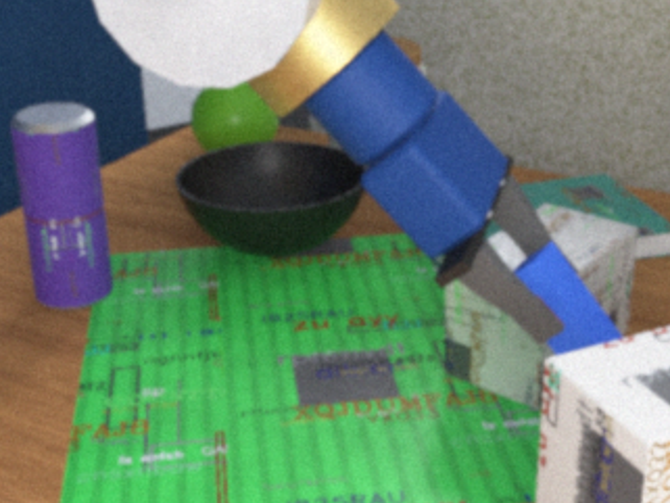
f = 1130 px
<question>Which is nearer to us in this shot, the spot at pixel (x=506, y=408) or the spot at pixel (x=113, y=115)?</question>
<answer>The spot at pixel (x=506, y=408), it seems.</answer>
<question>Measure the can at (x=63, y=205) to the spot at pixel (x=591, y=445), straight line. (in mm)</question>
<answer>I get 447 mm.</answer>
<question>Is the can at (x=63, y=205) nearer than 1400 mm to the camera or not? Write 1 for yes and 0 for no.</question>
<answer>1</answer>
